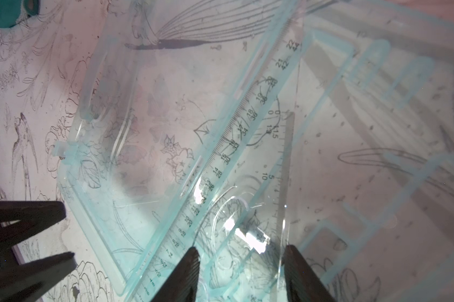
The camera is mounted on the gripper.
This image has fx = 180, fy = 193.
Measured at the fingertips, my distance to the round protractor at (224, 220) is 3 centimetres.
Relative to the end effector, the set square at (285, 163) falls on the right.
In the pointing direction, the distance still to close between the jaws and the straight ruler at (239, 127) is 5 centimetres.
The gripper, to aim squarely at the set square at (285, 163), must move in the image up.
In the pointing direction, the distance still to close between the jaws and the set square at (285, 163) is 3 centimetres.
Relative to where the gripper currently aims, the straight ruler at (239, 127) lies 0 centimetres to the left and 5 centimetres up.
